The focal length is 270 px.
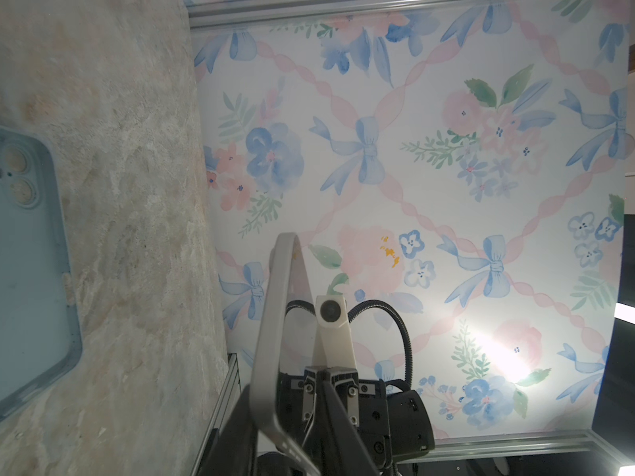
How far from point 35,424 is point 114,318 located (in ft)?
0.30

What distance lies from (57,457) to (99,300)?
4.09 inches

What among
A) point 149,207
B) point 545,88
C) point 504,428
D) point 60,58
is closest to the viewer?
point 60,58

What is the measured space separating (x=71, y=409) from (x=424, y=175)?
2.252 ft

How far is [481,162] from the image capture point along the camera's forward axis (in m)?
0.66

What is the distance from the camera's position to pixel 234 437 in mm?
65

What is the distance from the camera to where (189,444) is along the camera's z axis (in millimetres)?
360

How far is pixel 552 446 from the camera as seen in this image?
2.471 feet

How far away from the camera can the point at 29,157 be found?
0.16 meters

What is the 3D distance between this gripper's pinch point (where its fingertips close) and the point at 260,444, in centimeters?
44.6

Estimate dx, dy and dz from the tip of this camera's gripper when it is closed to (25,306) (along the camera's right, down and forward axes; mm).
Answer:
(-172, -13, 53)

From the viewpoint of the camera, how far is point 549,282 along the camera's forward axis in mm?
702

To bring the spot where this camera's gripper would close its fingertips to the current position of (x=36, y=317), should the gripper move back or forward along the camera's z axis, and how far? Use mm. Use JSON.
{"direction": "forward", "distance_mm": 59}

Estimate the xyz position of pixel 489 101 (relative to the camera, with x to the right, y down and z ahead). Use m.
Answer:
(0.378, -0.284, 0.651)

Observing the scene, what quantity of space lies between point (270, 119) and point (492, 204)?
1.795 ft

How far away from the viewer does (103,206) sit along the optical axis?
0.22m

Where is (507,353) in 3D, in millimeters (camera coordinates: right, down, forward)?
(470, 271, 721)

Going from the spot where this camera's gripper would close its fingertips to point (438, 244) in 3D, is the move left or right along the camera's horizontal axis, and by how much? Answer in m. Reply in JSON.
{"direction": "right", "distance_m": 0.292}

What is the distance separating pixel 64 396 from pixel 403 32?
30.96 inches

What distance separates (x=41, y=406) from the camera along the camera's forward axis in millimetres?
151

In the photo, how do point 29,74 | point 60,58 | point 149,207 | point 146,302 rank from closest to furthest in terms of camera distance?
point 29,74, point 60,58, point 146,302, point 149,207

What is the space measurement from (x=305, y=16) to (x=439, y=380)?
0.88 metres

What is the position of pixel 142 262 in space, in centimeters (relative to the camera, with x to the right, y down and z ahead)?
(-19.8, 2.6, 27.8)

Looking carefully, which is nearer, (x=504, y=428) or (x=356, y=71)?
(x=356, y=71)

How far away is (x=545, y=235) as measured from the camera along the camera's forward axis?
0.69m

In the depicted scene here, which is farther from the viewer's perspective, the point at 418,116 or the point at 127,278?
the point at 418,116

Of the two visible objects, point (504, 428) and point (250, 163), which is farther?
point (504, 428)
